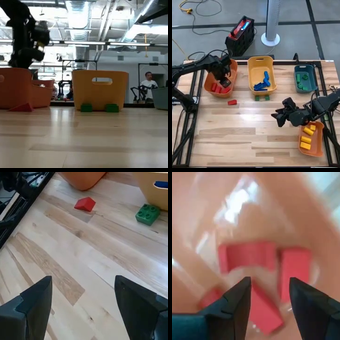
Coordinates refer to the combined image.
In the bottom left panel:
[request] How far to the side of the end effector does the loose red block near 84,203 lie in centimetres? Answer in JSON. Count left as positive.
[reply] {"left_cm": -3.4}
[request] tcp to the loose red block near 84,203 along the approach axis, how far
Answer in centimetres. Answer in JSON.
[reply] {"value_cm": 33.9}
